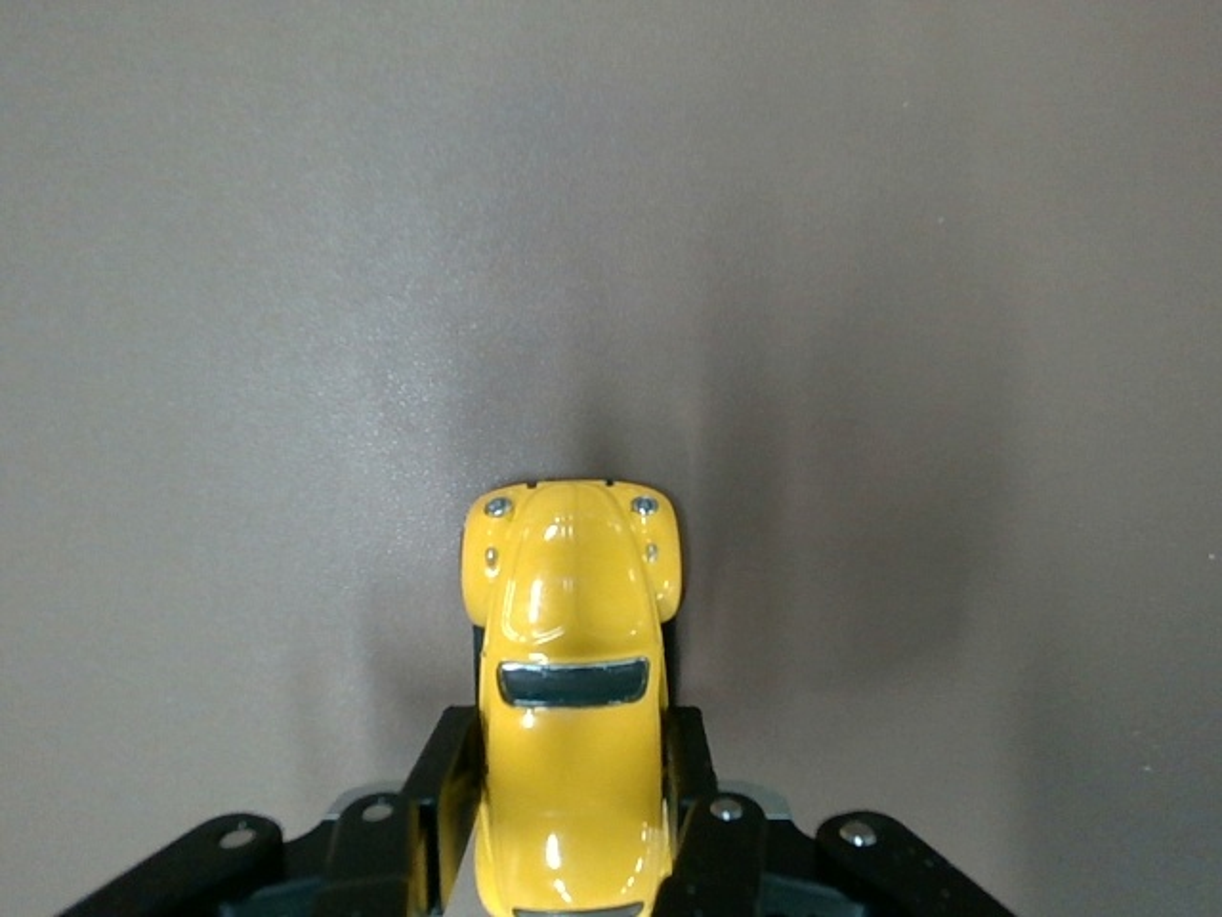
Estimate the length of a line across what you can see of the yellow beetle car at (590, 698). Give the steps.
Actual size ≈ 3.8 cm
Opposite edges: (478, 698), (667, 698)
Size in pixels = 667 − 478 = 189 px
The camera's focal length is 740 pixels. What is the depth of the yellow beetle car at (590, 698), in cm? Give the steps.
Distance from the camera = focal length × actual size / size in pixels = 740 × 3.8 / 189 = 14.9 cm
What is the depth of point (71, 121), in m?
0.164
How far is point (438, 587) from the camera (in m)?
0.174
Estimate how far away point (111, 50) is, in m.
0.164
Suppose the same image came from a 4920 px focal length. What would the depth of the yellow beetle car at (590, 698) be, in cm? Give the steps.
Distance from the camera = focal length × actual size / size in pixels = 4920 × 3.8 / 189 = 98.9 cm
